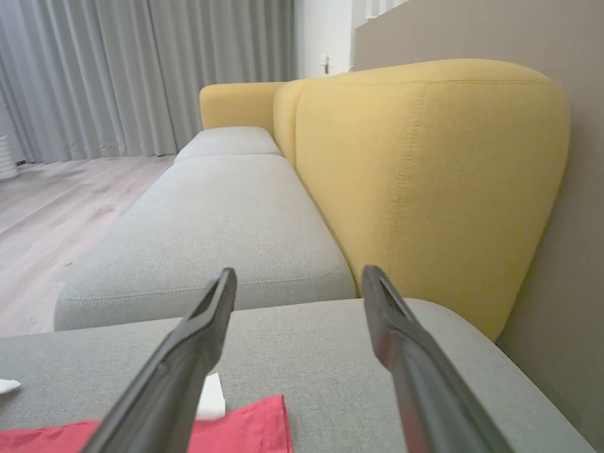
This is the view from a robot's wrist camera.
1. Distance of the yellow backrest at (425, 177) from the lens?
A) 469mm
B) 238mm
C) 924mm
A
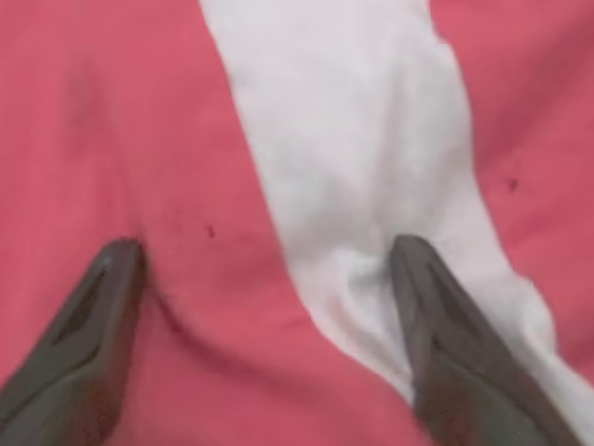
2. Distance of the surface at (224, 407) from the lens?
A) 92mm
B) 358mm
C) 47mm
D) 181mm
A
